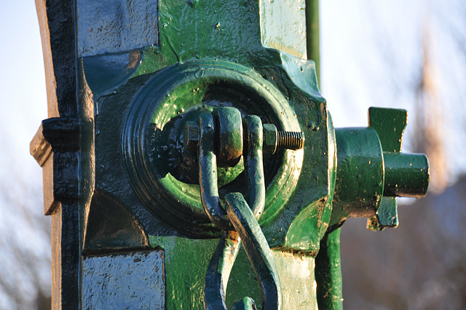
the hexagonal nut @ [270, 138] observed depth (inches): 22.7
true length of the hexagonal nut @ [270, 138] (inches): 0.7
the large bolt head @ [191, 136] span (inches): 0.7
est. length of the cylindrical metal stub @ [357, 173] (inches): 2.6
